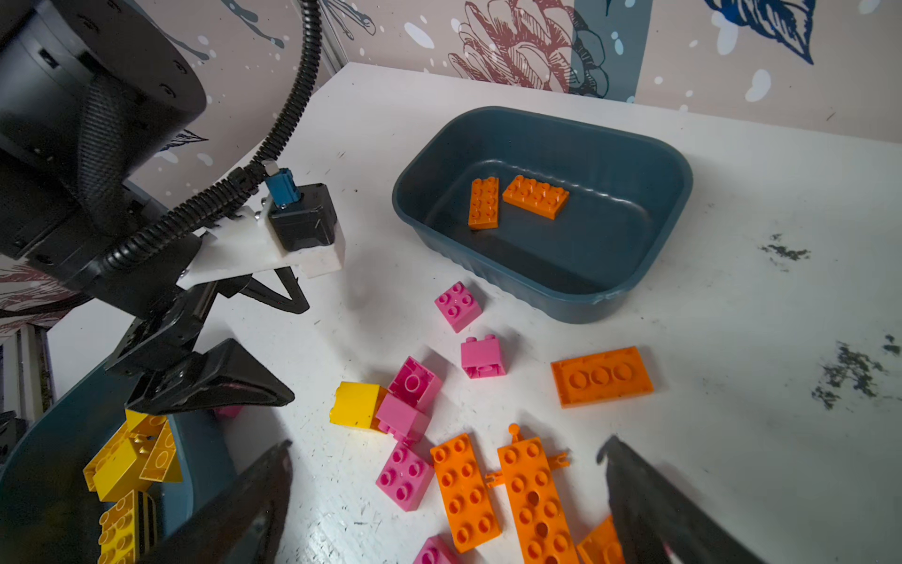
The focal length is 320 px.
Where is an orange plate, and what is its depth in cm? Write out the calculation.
Pixel: (602, 376)
Opposite edges: (556, 387), (646, 369)
Size in the image = √((646 - 556)² + (387 - 369)²) = 92 px
Real size ≈ 6.4 cm
Distance = focal length × real size / size in the image = 320 × 6.4 / 92 = 22.3 cm
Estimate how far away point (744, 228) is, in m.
0.272
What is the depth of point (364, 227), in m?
0.410
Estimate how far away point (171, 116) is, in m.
0.145
